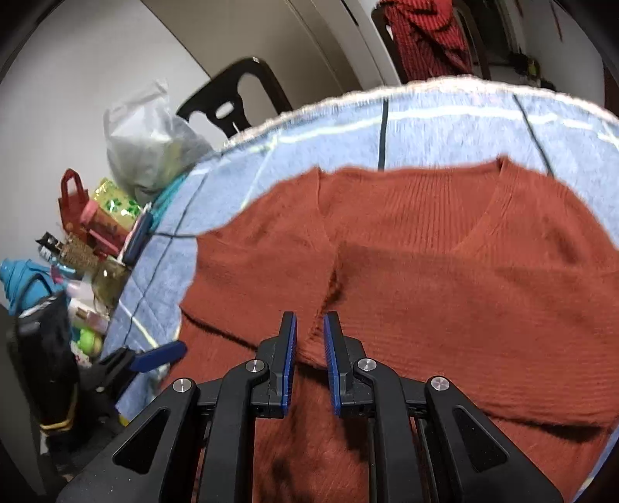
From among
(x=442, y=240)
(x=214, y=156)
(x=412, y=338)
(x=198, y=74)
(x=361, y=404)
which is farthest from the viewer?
(x=198, y=74)

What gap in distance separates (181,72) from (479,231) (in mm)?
1202

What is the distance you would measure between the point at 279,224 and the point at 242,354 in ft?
0.390

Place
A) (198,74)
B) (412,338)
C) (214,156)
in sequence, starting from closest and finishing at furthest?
(412,338)
(214,156)
(198,74)

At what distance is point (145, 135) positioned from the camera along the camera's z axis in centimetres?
50.9

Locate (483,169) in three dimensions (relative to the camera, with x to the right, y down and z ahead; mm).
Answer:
(138, -71, 139)

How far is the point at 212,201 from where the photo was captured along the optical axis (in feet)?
1.111

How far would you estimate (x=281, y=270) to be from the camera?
0.179 m

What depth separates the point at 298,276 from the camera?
6.62 inches

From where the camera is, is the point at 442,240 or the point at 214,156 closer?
the point at 442,240

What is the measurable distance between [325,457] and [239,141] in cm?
47.0

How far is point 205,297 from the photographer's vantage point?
20.2 cm

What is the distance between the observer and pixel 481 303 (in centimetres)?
9.9

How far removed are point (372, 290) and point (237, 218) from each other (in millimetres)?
186

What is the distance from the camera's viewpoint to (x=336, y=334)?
0.099 m

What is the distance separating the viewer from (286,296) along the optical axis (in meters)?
0.162

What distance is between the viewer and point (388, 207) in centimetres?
16.9

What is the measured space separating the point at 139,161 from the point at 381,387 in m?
0.794

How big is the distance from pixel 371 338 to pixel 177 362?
0.185m

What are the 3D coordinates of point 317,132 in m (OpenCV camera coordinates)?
(0.012, -0.160, 0.271)

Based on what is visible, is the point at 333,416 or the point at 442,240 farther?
the point at 442,240

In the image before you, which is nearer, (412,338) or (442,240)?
(412,338)

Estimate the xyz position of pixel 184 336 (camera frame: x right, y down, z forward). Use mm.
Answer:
(-121, 75, 203)
